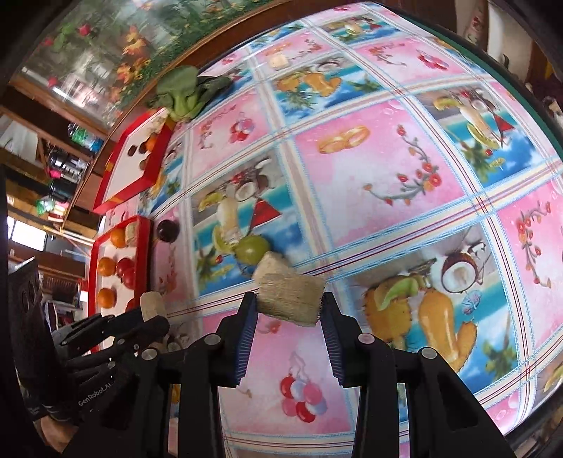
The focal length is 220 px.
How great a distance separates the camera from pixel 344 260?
161mm

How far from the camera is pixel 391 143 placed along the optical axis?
166 millimetres

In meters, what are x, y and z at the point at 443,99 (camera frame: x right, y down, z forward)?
(0.171, -0.157, 0.151)

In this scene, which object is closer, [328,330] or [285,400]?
[328,330]

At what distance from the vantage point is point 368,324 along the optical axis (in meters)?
0.141

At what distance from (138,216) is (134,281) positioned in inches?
3.65

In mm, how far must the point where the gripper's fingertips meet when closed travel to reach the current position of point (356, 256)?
64

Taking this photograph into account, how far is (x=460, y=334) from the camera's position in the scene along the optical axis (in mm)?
109

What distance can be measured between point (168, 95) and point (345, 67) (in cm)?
28.6

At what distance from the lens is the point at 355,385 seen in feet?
0.215

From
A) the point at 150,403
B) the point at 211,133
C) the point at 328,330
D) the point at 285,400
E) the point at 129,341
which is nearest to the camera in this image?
the point at 150,403

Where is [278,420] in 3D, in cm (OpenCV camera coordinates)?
(-0.7, 15.4, 14.1)

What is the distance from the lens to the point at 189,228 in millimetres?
239

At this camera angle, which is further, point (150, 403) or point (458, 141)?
point (458, 141)

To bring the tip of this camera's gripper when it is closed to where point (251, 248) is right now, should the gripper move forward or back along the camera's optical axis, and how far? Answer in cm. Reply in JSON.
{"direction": "forward", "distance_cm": 4.2}

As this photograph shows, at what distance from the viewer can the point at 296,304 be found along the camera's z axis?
0.112 m

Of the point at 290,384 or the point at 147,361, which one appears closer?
the point at 147,361

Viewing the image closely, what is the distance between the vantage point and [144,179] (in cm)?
29.0

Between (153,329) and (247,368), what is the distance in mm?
89

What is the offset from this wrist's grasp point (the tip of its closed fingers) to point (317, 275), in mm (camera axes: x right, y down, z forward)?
(23, -11, 37)

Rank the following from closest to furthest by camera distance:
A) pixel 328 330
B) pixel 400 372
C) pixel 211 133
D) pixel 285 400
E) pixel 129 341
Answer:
pixel 400 372 → pixel 328 330 → pixel 129 341 → pixel 285 400 → pixel 211 133

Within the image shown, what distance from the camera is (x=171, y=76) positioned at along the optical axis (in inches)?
9.67

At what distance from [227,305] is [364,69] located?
0.326 m

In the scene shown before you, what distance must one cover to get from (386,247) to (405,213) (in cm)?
3.2

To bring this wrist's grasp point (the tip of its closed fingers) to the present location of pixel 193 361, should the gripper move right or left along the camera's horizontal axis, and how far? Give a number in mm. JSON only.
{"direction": "left", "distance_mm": 35}

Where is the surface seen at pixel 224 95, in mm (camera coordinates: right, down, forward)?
(-109, -255, 301)

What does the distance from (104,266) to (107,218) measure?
17.1cm
